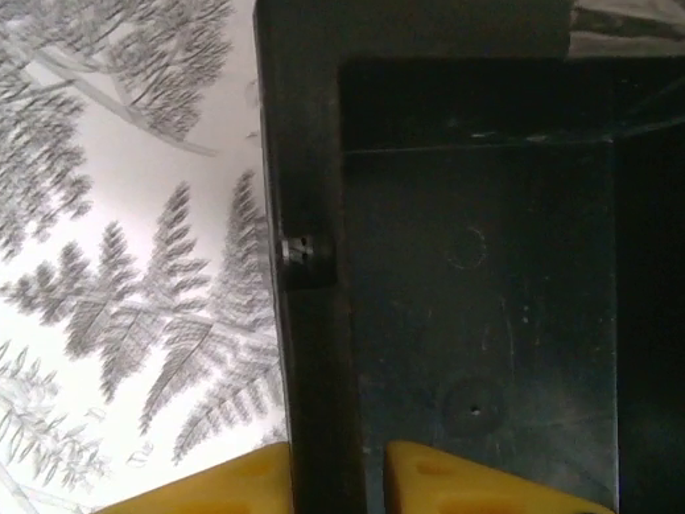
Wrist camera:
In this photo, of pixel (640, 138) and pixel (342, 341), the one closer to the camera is pixel (342, 341).
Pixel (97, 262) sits 13.6 centimeters from the camera.
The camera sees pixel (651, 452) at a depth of 14.5 centimeters.
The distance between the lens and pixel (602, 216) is 14.4 centimeters.
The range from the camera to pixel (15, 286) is 13.2 centimeters.
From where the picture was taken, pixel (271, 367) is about 14.6 centimeters away.
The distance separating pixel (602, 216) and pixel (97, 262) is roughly 13.9 centimeters.
